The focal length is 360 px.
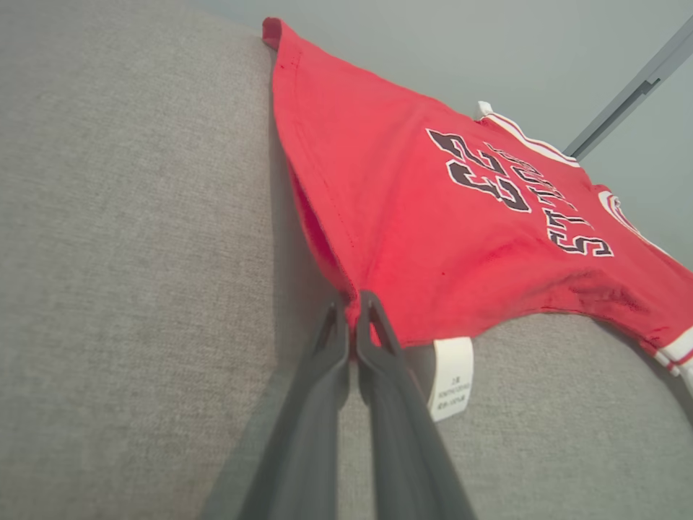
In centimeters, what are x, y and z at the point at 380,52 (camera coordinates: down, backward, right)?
(-35.4, -59.4, 5.8)

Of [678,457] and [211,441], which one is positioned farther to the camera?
[678,457]

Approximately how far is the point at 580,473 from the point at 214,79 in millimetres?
292

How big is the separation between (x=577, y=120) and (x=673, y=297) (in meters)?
0.61

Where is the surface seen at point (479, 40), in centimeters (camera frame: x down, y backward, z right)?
(-37.1, -58.1, 22.5)

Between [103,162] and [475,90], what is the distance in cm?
66.7

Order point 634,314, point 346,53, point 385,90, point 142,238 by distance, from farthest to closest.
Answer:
point 346,53 > point 385,90 > point 634,314 > point 142,238

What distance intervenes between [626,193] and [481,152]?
81.4cm

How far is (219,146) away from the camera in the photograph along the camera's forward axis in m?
0.18

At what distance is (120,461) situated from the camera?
0.323ft

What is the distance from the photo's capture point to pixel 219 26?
0.28 m

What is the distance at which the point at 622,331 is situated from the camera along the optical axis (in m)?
0.23

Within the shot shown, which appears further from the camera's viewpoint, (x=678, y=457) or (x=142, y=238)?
(x=678, y=457)

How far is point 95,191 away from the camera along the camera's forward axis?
5.47 inches

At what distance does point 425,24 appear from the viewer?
1.836 feet

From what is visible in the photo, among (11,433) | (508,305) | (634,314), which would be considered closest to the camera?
(11,433)

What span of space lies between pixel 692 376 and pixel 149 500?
28.9 cm

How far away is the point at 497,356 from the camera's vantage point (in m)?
0.17

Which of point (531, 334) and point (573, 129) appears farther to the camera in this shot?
point (573, 129)

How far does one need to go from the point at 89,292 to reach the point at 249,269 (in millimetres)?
53

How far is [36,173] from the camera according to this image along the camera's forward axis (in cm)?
13.3

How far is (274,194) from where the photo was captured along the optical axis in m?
0.18

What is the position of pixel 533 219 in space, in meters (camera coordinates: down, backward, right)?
(-0.027, -0.237, 0.127)
